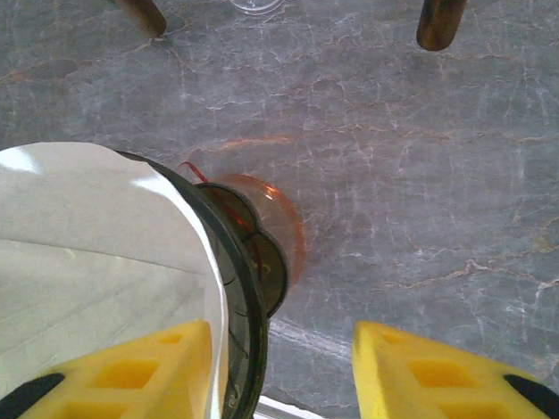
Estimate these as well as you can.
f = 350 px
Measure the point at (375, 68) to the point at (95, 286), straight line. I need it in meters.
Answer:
0.220
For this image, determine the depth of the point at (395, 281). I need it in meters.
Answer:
0.247
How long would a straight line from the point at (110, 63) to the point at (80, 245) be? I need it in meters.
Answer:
0.208
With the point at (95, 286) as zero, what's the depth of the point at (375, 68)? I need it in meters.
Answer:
0.110
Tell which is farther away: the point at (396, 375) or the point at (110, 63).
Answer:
point at (110, 63)
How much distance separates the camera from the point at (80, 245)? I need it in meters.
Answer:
0.127
